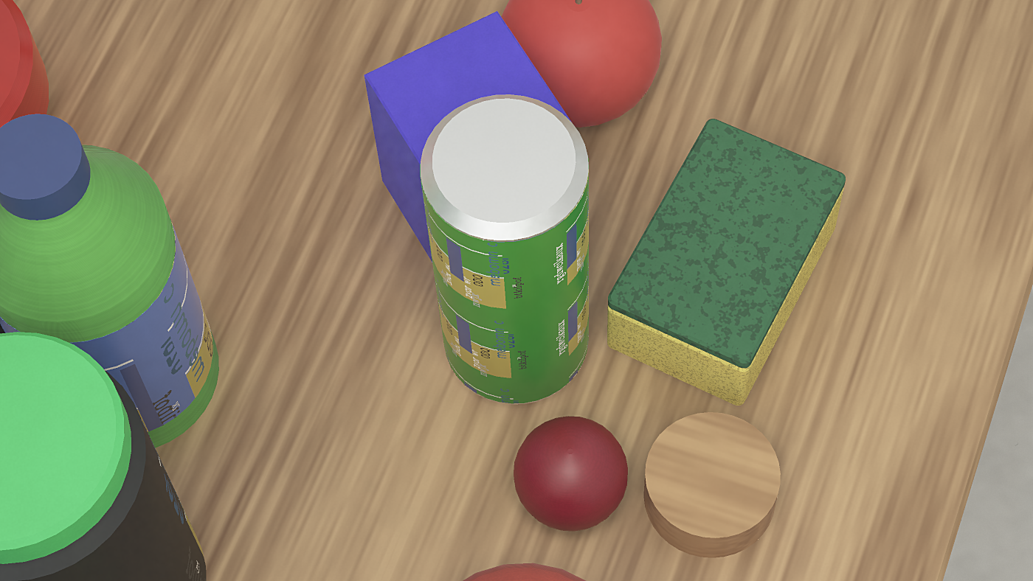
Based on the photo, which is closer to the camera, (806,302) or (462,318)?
(462,318)

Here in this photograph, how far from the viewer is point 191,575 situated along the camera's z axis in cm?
71.7

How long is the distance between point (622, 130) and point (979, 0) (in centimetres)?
15.4

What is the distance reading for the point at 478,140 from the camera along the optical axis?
0.671m

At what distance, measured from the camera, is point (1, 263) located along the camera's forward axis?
0.670 m

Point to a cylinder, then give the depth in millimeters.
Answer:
(711, 484), 739 millimeters

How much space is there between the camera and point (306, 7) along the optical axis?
85.8 centimetres

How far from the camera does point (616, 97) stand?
0.793 m

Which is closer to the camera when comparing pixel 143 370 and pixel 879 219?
pixel 143 370

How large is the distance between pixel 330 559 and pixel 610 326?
12.9 centimetres

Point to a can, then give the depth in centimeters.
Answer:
[509, 245], 66.2 centimeters

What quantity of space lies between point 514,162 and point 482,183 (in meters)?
0.013

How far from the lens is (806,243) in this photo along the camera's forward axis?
758 mm

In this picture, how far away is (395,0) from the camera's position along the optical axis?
85.8 cm

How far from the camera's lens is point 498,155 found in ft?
2.194

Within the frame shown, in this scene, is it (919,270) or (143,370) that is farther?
(919,270)

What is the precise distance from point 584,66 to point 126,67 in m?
0.191

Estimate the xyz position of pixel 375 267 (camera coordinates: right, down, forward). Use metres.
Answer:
(-0.053, -0.009, 0.804)

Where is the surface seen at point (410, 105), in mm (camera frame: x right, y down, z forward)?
(-37, -65, 745)
